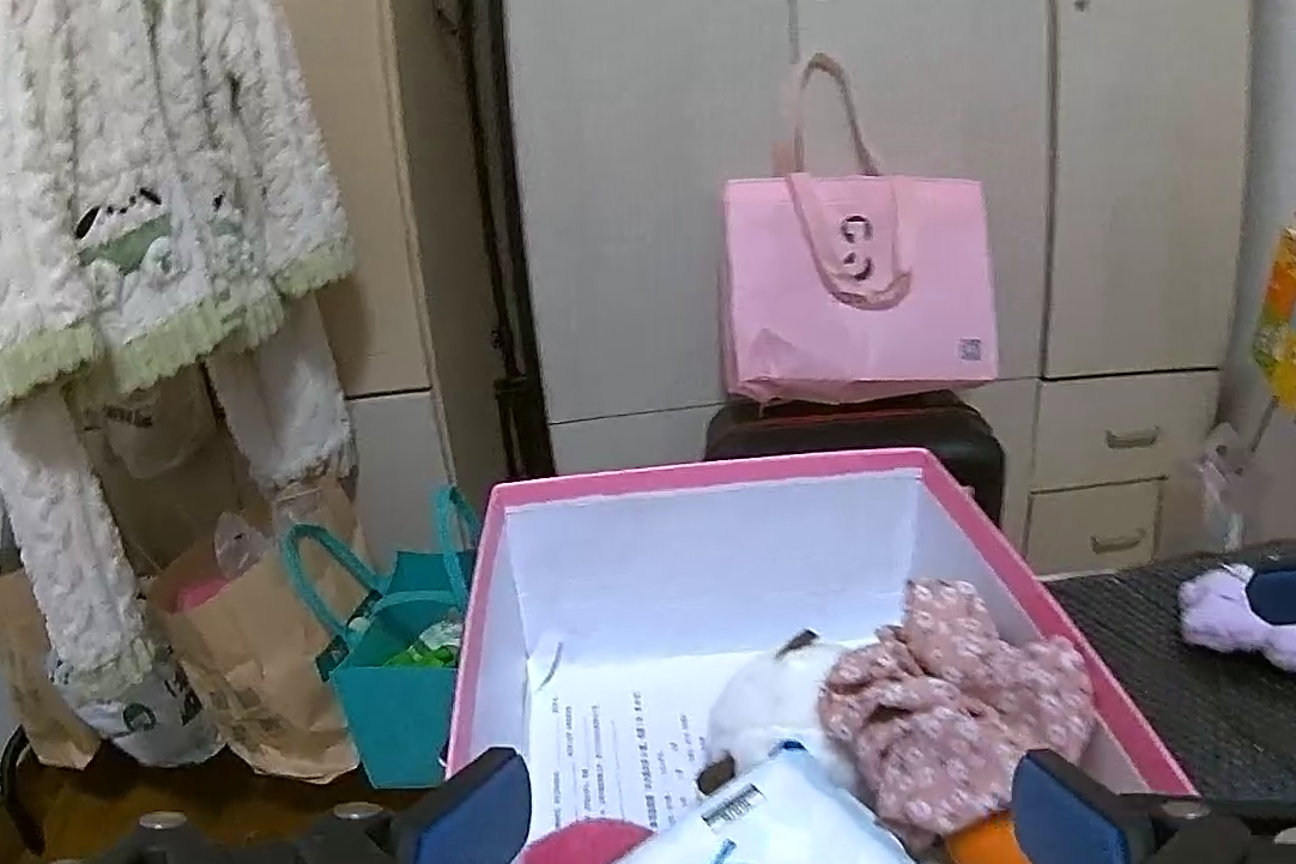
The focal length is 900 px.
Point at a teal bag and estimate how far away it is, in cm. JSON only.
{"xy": [394, 708], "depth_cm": 97.0}
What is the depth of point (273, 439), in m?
1.079
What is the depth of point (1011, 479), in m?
1.301
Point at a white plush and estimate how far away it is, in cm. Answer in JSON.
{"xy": [767, 702], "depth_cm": 33.3}
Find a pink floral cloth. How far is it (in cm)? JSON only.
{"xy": [940, 708], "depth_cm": 28.6}
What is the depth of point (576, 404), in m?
1.133
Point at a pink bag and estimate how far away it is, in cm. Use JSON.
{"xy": [854, 281], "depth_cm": 99.6}
